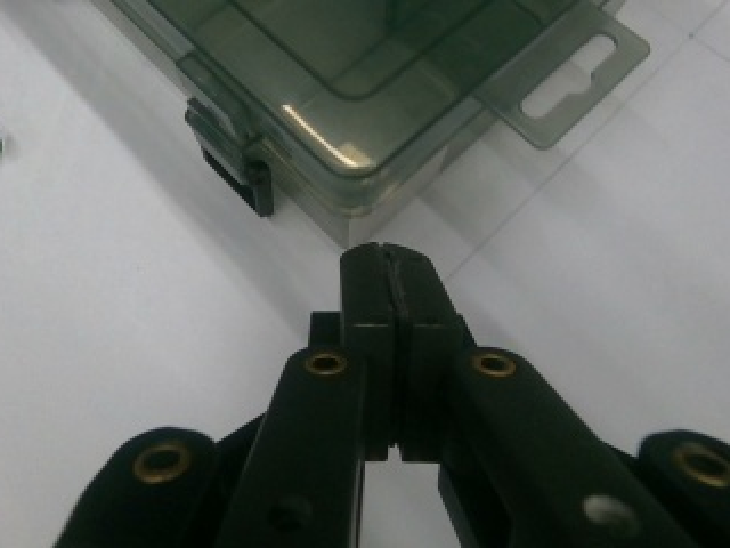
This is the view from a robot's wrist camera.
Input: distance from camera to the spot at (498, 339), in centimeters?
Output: About 13.7 centimeters
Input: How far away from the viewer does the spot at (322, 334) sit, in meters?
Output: About 0.091 meters
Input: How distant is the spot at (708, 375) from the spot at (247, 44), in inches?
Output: About 5.6 inches
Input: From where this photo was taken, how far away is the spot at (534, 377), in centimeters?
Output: About 7.1 centimeters
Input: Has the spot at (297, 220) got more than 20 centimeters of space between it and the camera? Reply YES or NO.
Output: NO
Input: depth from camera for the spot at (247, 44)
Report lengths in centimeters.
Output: About 10.3 centimeters
